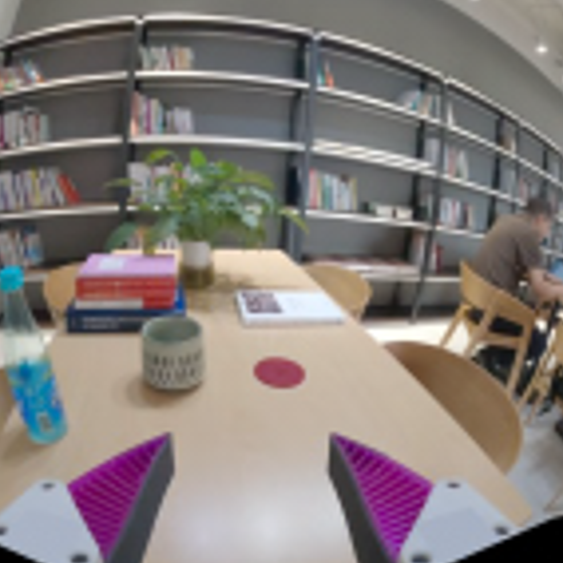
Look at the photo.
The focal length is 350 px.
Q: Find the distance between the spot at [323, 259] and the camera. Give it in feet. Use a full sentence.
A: The spot at [323, 259] appears at a camera distance of 8.0ft.
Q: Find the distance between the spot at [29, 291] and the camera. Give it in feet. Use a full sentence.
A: The spot at [29, 291] appears at a camera distance of 6.8ft.
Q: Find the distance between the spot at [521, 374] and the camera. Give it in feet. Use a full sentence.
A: The spot at [521, 374] appears at a camera distance of 6.0ft.
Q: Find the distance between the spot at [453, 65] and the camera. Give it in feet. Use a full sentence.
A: The spot at [453, 65] appears at a camera distance of 7.8ft.
